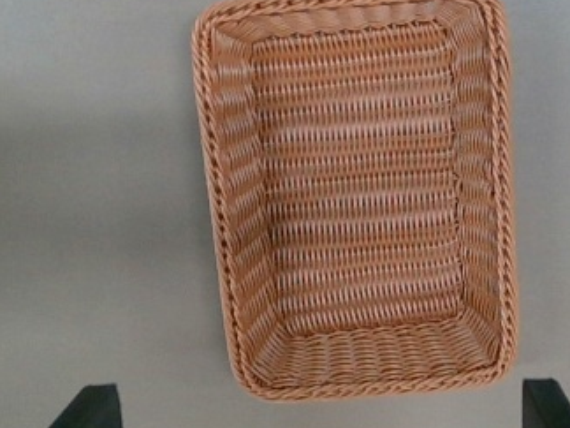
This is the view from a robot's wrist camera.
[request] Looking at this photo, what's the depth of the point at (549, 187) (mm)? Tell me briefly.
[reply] 585 millimetres or so.
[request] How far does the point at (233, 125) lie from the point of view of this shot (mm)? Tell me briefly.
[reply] Roughly 569 millimetres.
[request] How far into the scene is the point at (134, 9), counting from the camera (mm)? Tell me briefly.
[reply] Depth: 587 millimetres.
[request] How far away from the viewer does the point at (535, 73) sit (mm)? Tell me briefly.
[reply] 557 millimetres from the camera.
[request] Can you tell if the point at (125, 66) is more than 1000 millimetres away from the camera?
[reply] No.
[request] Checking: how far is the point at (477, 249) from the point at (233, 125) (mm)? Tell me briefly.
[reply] About 234 millimetres, straight-line.
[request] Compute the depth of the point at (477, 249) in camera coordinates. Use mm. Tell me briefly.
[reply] Its depth is about 583 millimetres.
